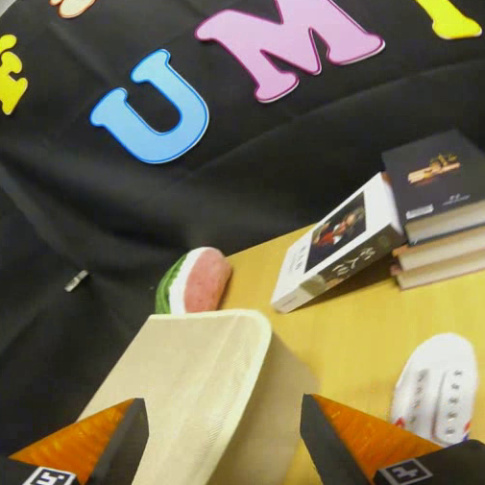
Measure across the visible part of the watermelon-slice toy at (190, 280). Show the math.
Real span ≈ 15.4 cm
Edge pixels: (160, 280), (229, 280)
Span in the image = 229 − 160 = 69 px
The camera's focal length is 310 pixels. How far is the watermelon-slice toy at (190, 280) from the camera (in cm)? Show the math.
Depth = focal length × real span ÷ span in the image = 310 × 15.4 ÷ 69 = 69.2 cm
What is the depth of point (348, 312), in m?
0.464
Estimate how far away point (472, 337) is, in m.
0.283
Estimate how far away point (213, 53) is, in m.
0.559
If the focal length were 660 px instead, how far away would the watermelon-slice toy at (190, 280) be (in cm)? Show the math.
Depth = focal length × real span ÷ span in the image = 660 × 15.4 ÷ 69 = 147.3 cm
